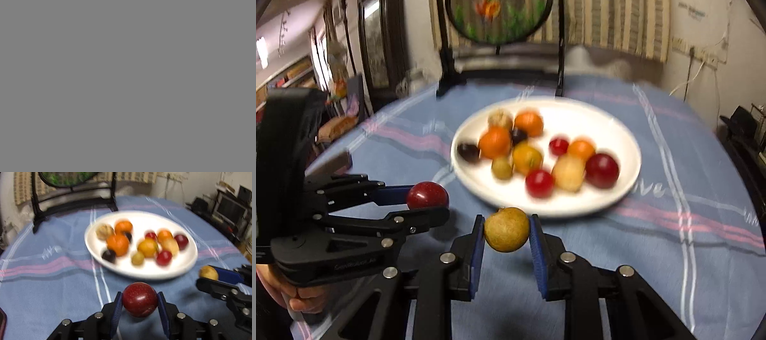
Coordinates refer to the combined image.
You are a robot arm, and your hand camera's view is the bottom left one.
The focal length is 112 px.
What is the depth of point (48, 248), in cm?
20.5
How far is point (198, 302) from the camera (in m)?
0.17
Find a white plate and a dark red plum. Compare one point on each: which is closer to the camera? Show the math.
White plate: pixel (183, 266), depth ≈ 18.0 cm
Dark red plum: pixel (139, 299), depth ≈ 10.0 cm
Depths: 10.0 < 18.0
Closer to the camera: dark red plum
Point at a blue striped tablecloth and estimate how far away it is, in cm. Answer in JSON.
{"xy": [48, 277], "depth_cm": 15.9}
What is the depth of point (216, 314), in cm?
15.2
